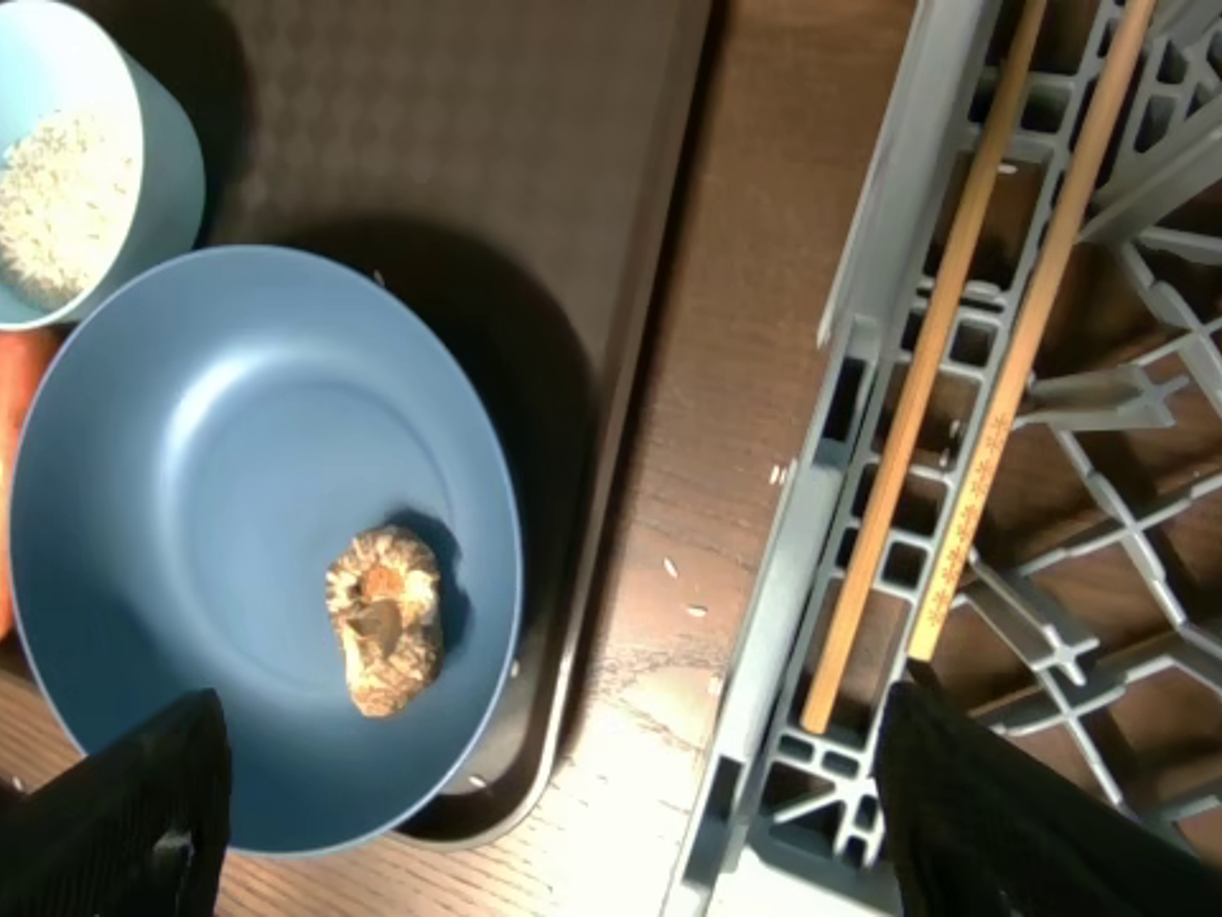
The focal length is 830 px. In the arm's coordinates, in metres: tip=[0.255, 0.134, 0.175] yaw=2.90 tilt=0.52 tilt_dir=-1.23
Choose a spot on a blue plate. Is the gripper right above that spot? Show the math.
Blue plate: at (258, 421)
Spot straight below the gripper: (732, 562)
Error right in the picture ~ -0.179 m
Error up in the picture ~ 0.048 m
Picture right, in the arm's axes = (cos(yaw), sin(yaw)) = (cos(2.90), sin(2.90)) = (-0.971, 0.239)
Picture up, in the arm's axes = (-sin(yaw), cos(yaw)) = (-0.239, -0.971)
Move = error right * picture right + error up * picture up = -0.179 * (-0.971, 0.239) + 0.048 * (-0.239, -0.971) = (0.162, -0.089) m
Goal = tip + move = (0.255, 0.134) + (0.162, -0.089) = (0.417, 0.045) m
Distance to move = sqrt(0.162**2 + (-0.089)**2) = 0.185 m
Lined up (within 0.02 m)? 0.185 >= 0.02, so no
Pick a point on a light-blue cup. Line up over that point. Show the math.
Light-blue cup: at (26, 64)
Spot straight below the gripper: (732, 562)
Error right in the picture ~ -0.265 m
Error up in the picture ~ 0.185 m
Picture right, in the arm's axes = (cos(yaw), sin(yaw)) = (cos(2.90), sin(2.90)) = (-0.971, 0.239)
Picture up, in the arm's axes = (-sin(yaw), cos(yaw)) = (-0.239, -0.971)
Move = error right * picture right + error up * picture up = -0.265 * (-0.971, 0.239) + 0.185 * (-0.239, -0.971) = (0.213, -0.243) m
Goal = tip + move = (0.255, 0.134) + (0.213, -0.243) = (0.468, -0.109) m
Distance to move = sqrt(0.213**2 + (-0.243)**2) = 0.323 m
Lined up before the move (within 0.02 m)? 0.323 >= 0.02, so no
